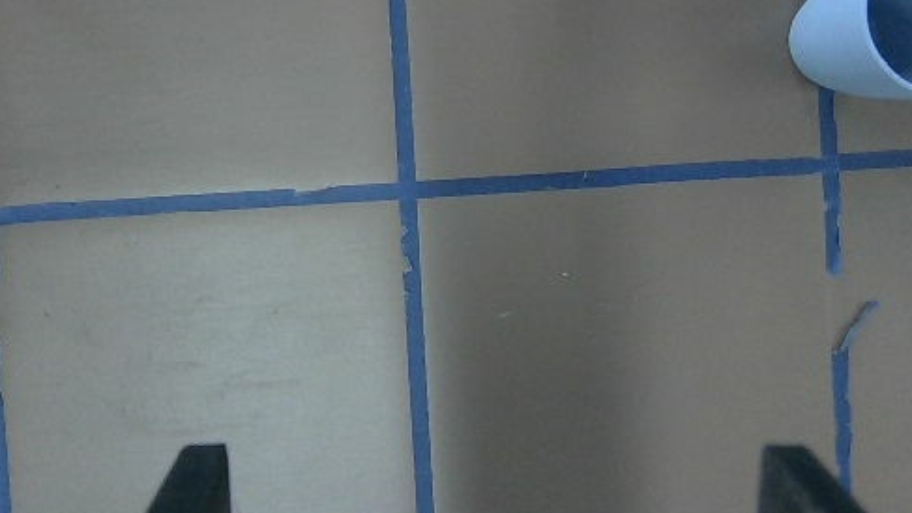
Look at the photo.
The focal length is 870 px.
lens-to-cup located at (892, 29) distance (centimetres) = 47.9
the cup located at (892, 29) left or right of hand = right
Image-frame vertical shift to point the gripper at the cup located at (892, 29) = up
